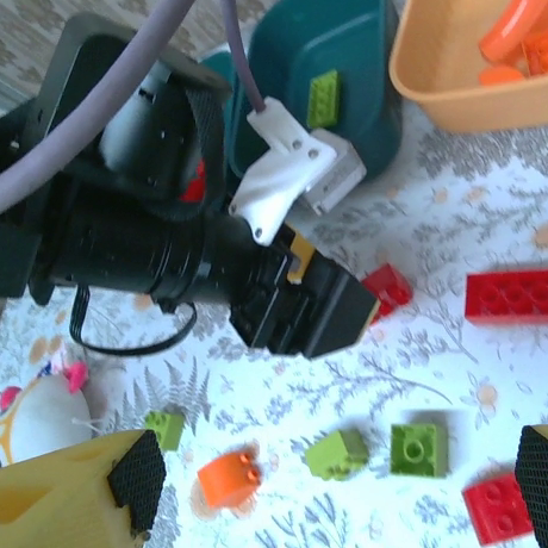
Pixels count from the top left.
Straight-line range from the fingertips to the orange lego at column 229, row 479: 0.306 metres.
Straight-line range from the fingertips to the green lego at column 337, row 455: 0.236 metres.
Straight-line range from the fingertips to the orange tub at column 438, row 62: 0.413 metres.
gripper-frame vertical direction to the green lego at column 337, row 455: Down.
